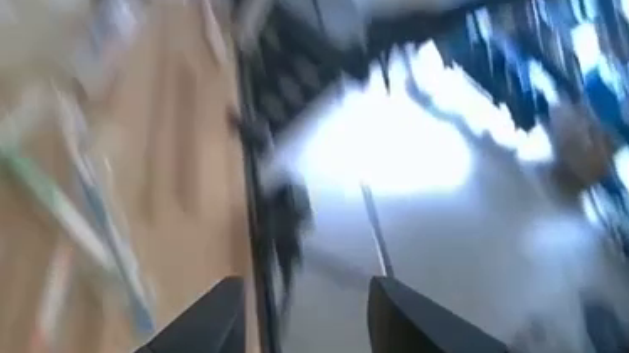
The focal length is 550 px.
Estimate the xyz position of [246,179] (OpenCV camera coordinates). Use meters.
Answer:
(-0.068, 0.003, 0.534)

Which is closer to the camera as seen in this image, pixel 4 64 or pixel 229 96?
pixel 4 64

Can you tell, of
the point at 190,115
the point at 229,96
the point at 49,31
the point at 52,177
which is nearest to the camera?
the point at 52,177

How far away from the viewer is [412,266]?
2.589 metres

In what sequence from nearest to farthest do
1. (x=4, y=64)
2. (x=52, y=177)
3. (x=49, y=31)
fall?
1. (x=52, y=177)
2. (x=4, y=64)
3. (x=49, y=31)

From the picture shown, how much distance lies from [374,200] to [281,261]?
2.293 m

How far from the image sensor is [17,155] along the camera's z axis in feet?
1.142

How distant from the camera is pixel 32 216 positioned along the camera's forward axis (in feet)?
1.082

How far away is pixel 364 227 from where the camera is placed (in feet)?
8.230

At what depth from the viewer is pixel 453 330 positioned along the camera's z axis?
3.19 inches

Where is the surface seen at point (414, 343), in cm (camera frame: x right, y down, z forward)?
(1.5, 2.5, 8.3)

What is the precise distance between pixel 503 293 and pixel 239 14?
9.059ft

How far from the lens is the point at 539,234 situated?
4.151m

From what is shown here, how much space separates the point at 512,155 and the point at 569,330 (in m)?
1.597

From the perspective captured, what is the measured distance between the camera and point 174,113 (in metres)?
0.514

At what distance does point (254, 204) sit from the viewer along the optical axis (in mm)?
501

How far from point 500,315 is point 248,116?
2.632 m

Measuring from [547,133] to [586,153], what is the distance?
1.010 feet

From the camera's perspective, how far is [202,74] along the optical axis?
596 mm

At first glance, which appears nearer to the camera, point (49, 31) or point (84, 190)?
point (84, 190)

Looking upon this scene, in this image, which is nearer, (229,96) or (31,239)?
(31,239)

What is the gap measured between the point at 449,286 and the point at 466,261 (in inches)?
14.72

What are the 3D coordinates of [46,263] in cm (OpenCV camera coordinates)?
(-16.4, 5.3, 31.7)
